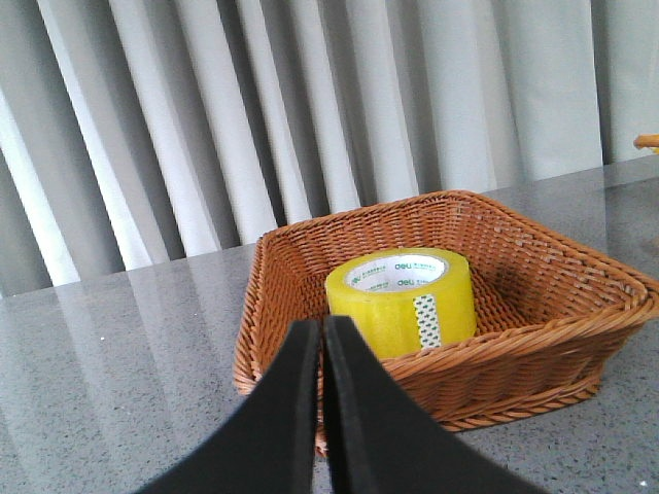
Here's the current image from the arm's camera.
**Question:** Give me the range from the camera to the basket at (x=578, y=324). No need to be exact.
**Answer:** I'd estimate 262 mm.

